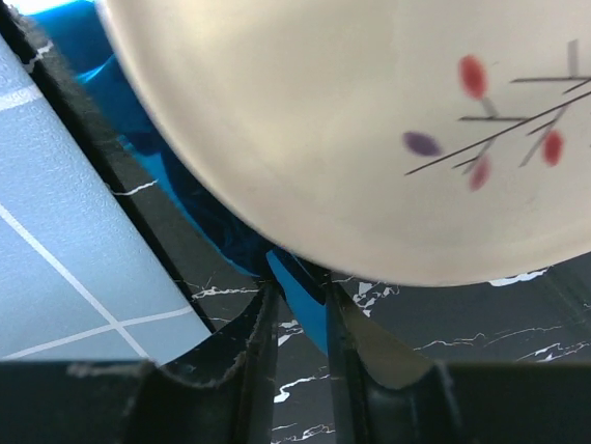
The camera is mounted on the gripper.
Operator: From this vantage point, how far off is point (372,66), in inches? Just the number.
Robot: 3.8
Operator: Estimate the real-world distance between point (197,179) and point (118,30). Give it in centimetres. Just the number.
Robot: 4.1
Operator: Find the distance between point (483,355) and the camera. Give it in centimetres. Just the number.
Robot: 20.7
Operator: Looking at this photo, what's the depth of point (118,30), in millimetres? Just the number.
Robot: 84
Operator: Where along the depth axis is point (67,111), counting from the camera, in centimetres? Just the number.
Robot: 10.0
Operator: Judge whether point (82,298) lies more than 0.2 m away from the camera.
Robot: no
